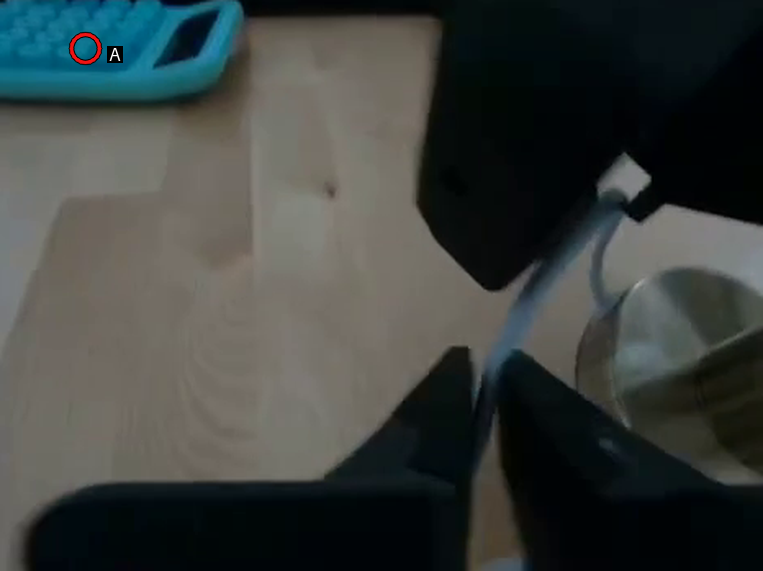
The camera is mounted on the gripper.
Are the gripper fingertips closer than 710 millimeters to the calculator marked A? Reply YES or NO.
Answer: YES.
